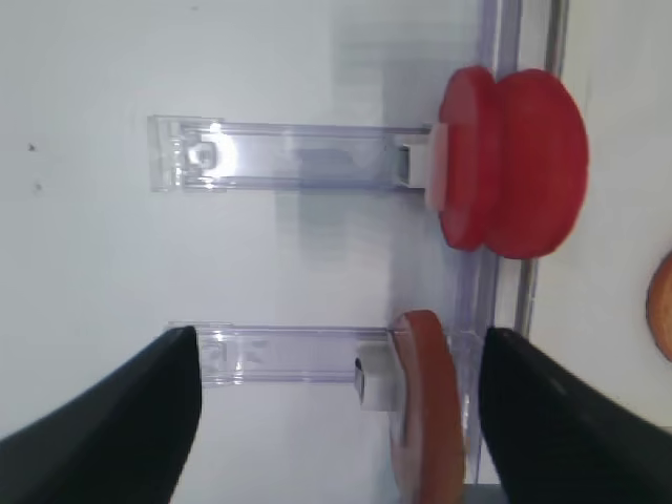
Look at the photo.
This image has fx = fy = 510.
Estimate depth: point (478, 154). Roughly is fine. 20 cm
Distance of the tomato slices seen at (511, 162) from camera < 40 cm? yep
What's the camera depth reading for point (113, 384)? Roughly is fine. 9 cm
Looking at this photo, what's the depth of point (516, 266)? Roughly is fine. 29 cm
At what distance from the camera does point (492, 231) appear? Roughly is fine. 22 cm
